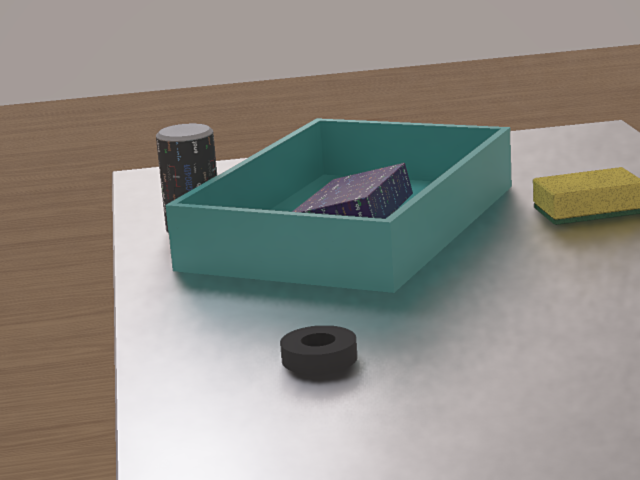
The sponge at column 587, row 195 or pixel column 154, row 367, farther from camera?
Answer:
the sponge at column 587, row 195
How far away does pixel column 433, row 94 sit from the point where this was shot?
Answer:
around 5.90 m
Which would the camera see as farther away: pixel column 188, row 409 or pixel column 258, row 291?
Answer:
pixel column 258, row 291
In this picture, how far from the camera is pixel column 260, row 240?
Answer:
around 1.55 m
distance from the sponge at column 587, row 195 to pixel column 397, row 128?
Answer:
around 0.29 m
